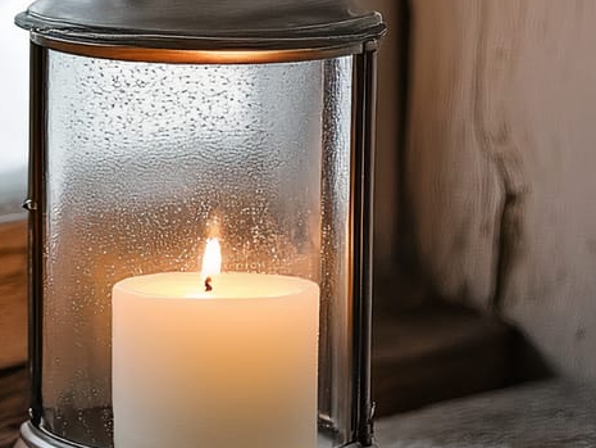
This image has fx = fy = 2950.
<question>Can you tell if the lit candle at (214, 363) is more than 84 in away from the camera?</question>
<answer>No.</answer>
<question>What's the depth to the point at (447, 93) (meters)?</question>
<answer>I'd say 1.303 m.</answer>
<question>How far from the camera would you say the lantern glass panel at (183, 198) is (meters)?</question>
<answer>It's 1.120 m away.</answer>
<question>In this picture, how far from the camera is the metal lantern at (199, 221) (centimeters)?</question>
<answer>112.0 cm, roughly.</answer>
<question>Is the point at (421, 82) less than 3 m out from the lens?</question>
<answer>Yes.</answer>
